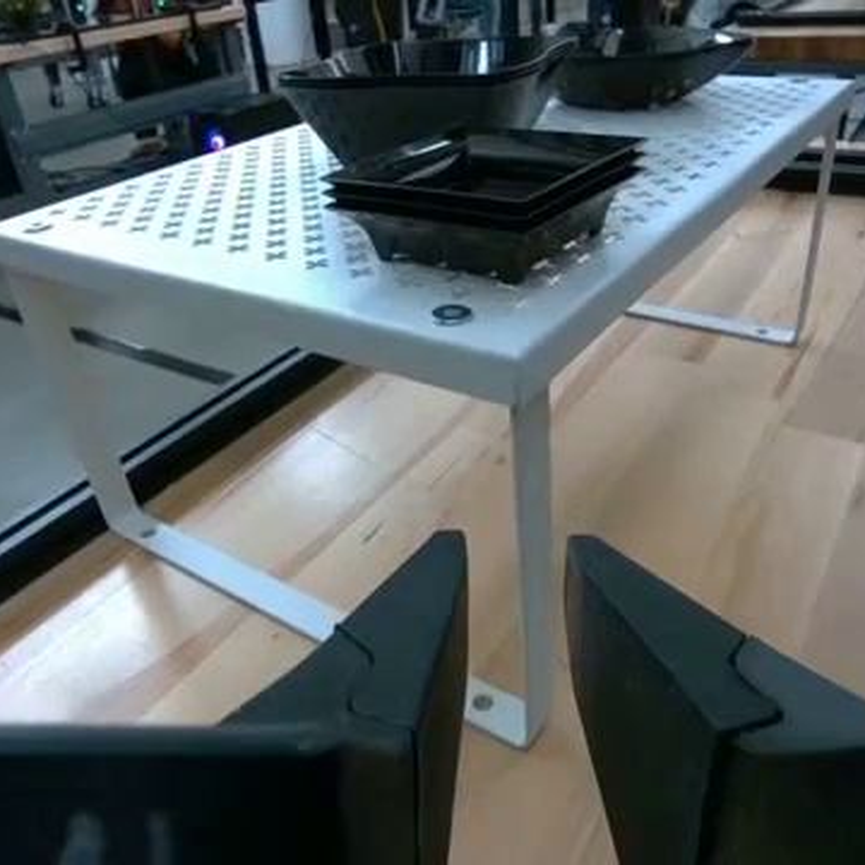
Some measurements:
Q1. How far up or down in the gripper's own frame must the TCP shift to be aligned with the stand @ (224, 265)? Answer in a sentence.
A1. The TCP, moving up or down in the gripper's own frame to center on the stand @ (224, 265), needs to go 2.5 cm up.

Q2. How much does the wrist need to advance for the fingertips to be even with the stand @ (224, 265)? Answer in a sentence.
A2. Projected onto the approach axis, the distance from the fingertips to the stand @ (224, 265) comes to 14.1 cm.

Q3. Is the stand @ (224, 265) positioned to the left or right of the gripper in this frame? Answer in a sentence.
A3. The lateral correction needed for the stand @ (224, 265) is to the left.

